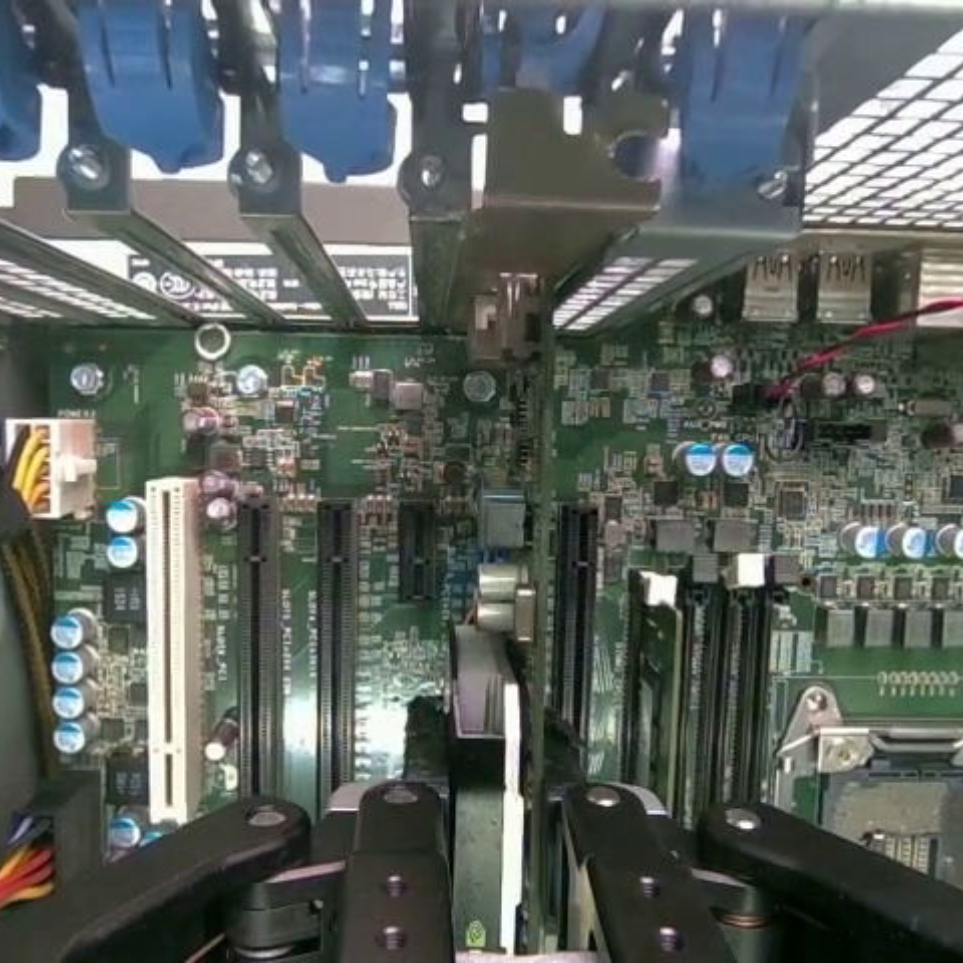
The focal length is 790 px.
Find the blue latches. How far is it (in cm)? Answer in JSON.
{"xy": [141, 83], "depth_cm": 7.8}
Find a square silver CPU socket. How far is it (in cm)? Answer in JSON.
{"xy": [913, 771], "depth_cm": 21.2}
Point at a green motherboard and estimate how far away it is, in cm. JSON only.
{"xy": [410, 432], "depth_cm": 20.4}
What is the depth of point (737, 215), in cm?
9.4
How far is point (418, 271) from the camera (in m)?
0.13
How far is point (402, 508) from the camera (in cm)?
20.2
